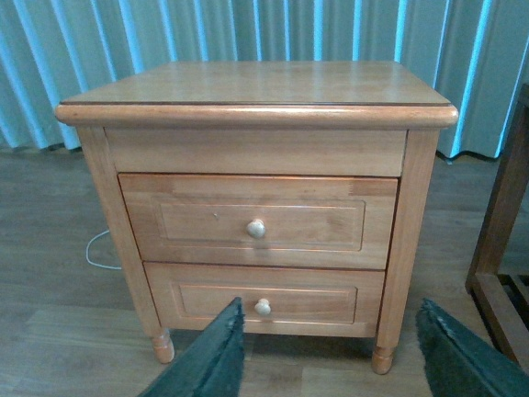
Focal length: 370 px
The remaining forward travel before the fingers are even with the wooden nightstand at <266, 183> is 35.6 centimetres.
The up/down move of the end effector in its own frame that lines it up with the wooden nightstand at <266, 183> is 12.0 centimetres down.
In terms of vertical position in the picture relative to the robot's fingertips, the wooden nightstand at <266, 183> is further up.
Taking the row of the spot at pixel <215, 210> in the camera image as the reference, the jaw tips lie below it.
